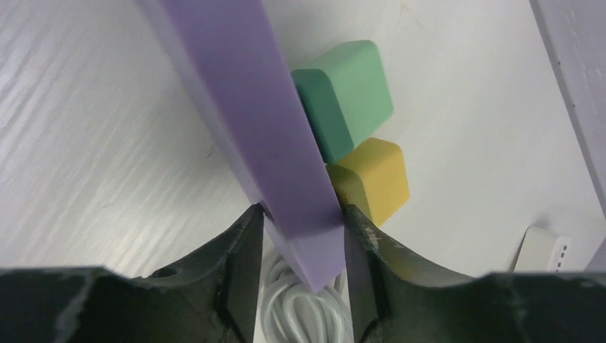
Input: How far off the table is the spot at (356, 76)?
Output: The spot at (356, 76) is 0.041 meters above the table.
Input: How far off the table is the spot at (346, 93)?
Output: Measured up from the table, the spot at (346, 93) is at 0.043 meters.
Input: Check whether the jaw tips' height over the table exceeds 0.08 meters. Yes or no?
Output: no
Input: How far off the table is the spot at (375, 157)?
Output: Measured up from the table, the spot at (375, 157) is at 0.039 meters.
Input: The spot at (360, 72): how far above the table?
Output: Measured up from the table, the spot at (360, 72) is at 0.039 meters.
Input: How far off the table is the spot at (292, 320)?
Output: The spot at (292, 320) is 0.022 meters above the table.
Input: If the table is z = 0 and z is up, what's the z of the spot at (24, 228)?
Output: Measured up from the table, the spot at (24, 228) is at 0.000 meters.
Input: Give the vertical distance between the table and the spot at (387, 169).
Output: Measured up from the table, the spot at (387, 169) is at 0.043 meters.
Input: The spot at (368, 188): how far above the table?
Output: Measured up from the table, the spot at (368, 188) is at 0.046 meters.
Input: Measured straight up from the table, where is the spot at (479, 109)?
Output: The spot at (479, 109) is 0.000 meters above the table.
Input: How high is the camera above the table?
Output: The camera is 0.154 meters above the table.
